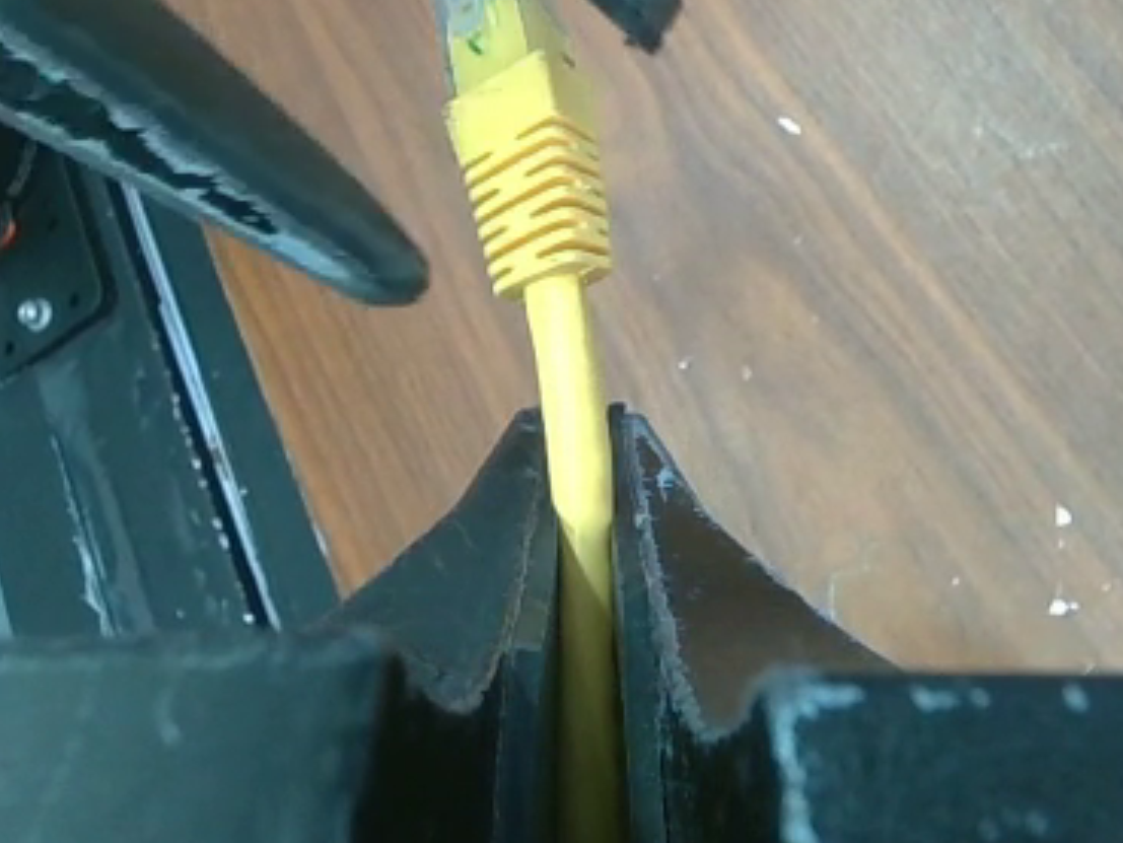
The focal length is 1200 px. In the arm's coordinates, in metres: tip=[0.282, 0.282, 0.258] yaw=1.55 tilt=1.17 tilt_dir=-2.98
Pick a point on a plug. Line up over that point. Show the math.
Plug: at (503, 111)
Where the gripper would land: (903, 527)
Error right in the image ≈ 0.007 m (measured parallel to the ground, though from here the point appears left of the landing spot)
Error up in the image ≈ 0.025 m
Image right, in the arm's axes = (cos(yaw), sin(yaw)) = (cos(1.55), sin(1.55)) = (0.021, 1.000)
Image up, in the arm's axes = (-sin(yaw), cos(yaw)) = (-1.000, 0.021)
Move = error right · image right + error up · image up = 0.007 · (0.021, 1.000) + 0.025 · (-1.000, 0.021) = (-0.025, 0.008) m
Target = tip + move = (0.282, 0.282) + (-0.025, 0.008) = (0.257, 0.290) m
Distance to move = √((-0.025)² + 0.008²) = 0.026 m
Lined up already (within 0.02 m)? 0.026 ≥ 0.02, so no
